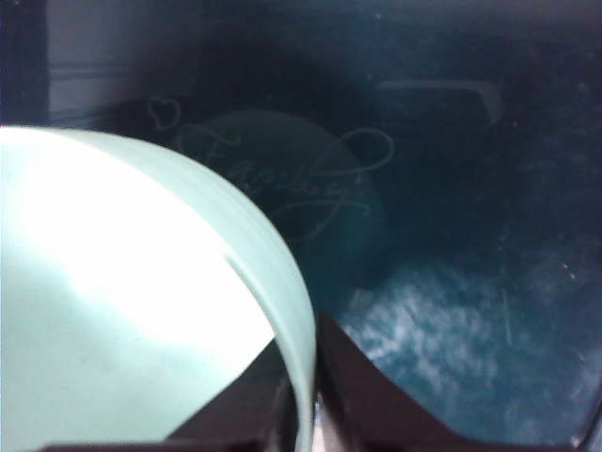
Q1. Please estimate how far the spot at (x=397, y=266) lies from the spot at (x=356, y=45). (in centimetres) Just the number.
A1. 6.7

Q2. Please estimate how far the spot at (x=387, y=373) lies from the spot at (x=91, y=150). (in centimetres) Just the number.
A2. 11.2

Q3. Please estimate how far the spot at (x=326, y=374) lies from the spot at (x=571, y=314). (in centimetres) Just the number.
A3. 7.8

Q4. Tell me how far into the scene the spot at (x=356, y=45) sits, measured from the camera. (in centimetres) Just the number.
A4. 12.0

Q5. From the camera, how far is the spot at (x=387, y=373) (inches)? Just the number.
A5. 5.6

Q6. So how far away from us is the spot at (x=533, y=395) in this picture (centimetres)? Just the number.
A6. 13.2

